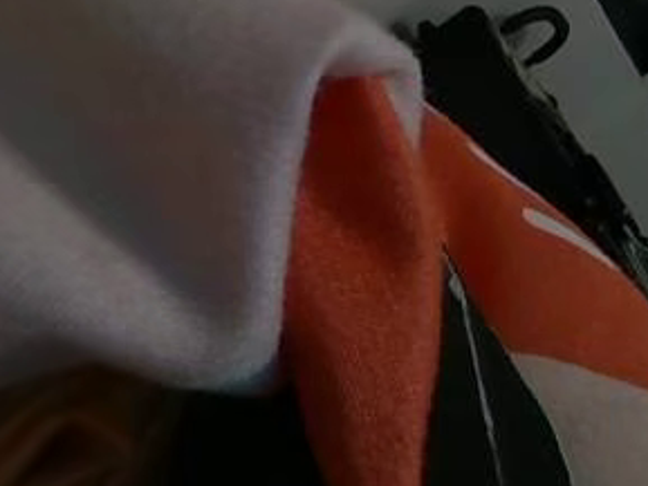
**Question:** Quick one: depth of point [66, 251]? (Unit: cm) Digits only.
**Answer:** 6.5

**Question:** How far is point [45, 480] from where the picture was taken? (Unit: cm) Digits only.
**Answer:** 7.9

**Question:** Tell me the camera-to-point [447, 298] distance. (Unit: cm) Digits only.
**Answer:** 8.1

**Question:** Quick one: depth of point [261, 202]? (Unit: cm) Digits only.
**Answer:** 6.5

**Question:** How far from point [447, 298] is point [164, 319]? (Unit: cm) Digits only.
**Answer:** 2.7

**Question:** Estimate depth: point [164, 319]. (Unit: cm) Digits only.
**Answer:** 6.7

